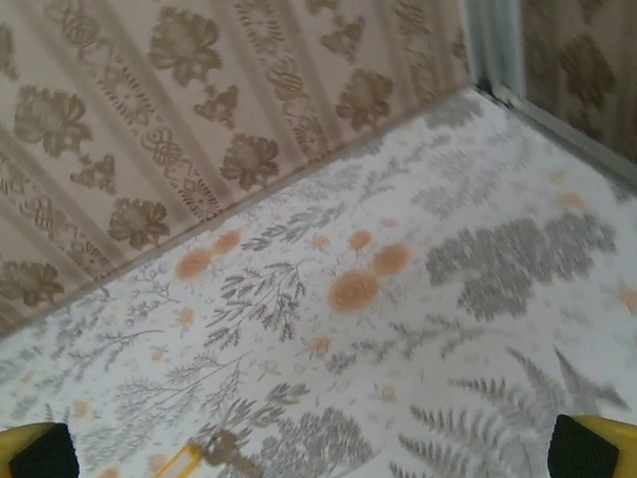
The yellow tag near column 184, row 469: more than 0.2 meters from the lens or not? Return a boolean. true
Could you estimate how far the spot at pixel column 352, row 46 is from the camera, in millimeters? About 499 millimeters from the camera.
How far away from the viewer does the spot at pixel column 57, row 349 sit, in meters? 0.472 meters or so.
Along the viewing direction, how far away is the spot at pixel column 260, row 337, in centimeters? About 39.1 centimeters.
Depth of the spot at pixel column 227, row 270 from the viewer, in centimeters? I'd estimate 46.2 centimeters.
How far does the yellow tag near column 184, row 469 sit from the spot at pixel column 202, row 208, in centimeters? Looks like 29.6 centimeters.
